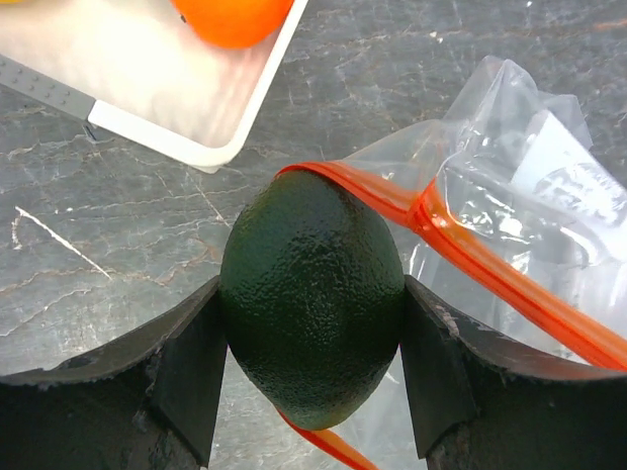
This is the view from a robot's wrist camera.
I'd like the distance from the camera to the spot at pixel (508, 363). (Unit: cm)
Answer:
The camera sees the spot at pixel (508, 363) at a depth of 7.0 cm.
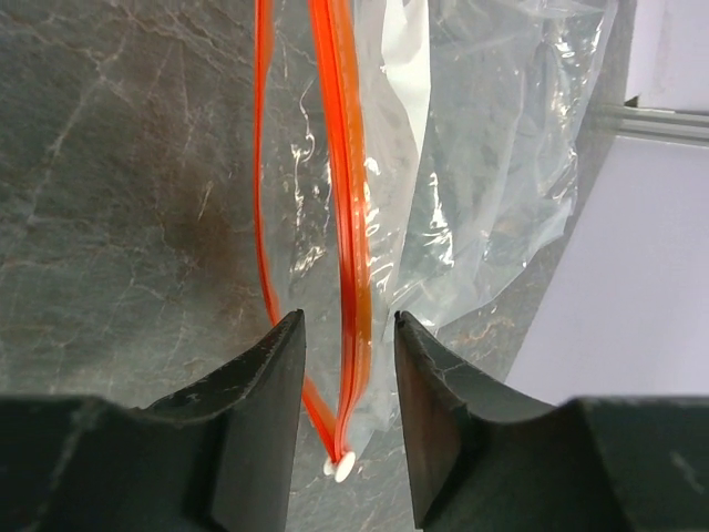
I'd like the distance from the camera to the spot at pixel (648, 196). (Unit: cm)
Answer:
The camera sees the spot at pixel (648, 196) at a depth of 61.2 cm.
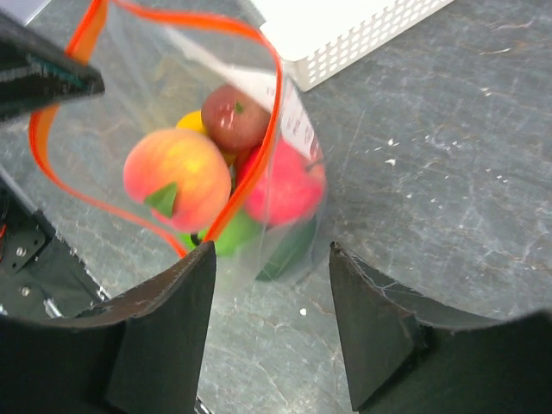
I'd like the distance from the camera to the spot at pixel (266, 126). (Unit: cm)
Answer:
The camera sees the spot at pixel (266, 126) at a depth of 27.0 cm.
